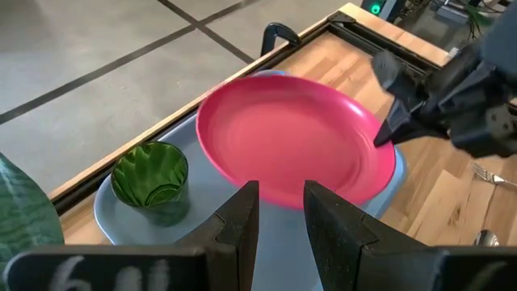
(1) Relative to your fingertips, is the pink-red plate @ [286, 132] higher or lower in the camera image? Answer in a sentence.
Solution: In the camera image, the pink-red plate @ [286, 132] appears higher than the fingertips.
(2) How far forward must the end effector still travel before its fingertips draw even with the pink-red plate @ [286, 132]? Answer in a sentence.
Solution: Looking down the gripper's axis, the fingertips are behind the pink-red plate by 249 mm.
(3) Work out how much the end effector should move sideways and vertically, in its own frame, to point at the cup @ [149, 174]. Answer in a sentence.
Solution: Aligning the claw with the cup @ [149, 174] in gripper coordinates takes 164 mm to the left and 103 mm down.
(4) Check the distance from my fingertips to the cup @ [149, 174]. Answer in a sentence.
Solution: The gap between the jaw tips and the cup @ [149, 174] is about 302 mm.
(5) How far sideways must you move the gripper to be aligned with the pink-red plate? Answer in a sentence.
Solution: For the fingers to line up with the pink-red plate, the hand should shift 25 mm to the right.
